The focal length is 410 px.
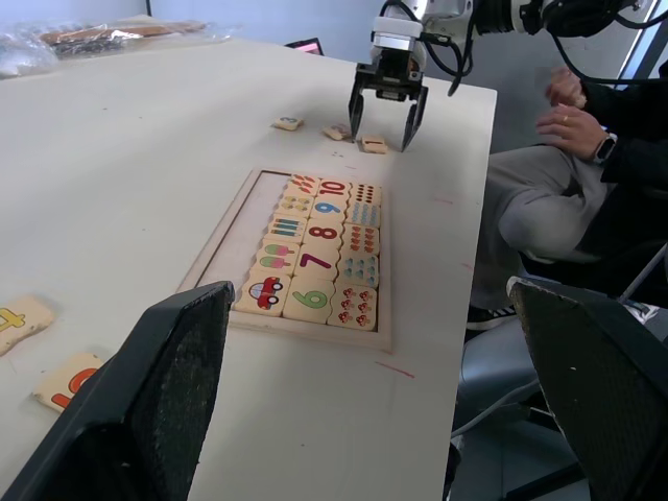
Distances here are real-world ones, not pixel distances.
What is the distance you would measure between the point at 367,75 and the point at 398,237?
215 millimetres

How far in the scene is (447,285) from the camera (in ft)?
0.951

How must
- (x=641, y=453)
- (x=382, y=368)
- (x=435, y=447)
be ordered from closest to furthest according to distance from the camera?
(x=641, y=453) → (x=435, y=447) → (x=382, y=368)

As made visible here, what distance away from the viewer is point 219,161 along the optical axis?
1.324ft

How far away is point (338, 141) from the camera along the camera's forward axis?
47.9 centimetres

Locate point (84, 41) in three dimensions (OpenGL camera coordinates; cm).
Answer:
(-40.9, 33.3, -65.9)

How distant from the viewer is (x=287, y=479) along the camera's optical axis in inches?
6.76

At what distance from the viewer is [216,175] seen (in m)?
0.379

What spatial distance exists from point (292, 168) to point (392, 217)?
11.8 centimetres

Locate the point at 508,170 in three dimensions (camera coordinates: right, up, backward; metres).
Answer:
(0.400, 0.176, -0.944)

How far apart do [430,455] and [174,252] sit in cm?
20.6

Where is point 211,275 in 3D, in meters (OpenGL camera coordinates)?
(-0.080, -0.018, -0.265)

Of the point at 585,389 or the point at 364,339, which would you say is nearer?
the point at 585,389

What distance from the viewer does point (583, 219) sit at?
2.838 ft

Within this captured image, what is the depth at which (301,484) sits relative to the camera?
6.71 inches

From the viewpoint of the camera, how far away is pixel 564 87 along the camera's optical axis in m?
0.857

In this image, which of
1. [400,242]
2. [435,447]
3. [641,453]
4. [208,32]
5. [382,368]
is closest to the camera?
[641,453]

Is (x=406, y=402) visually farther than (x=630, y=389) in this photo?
Yes

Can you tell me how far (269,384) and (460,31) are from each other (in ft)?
1.357

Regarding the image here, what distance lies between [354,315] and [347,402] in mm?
58

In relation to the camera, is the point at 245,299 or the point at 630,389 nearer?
the point at 630,389

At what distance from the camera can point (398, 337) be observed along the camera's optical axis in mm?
244

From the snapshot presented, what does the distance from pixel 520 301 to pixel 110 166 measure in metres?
0.380
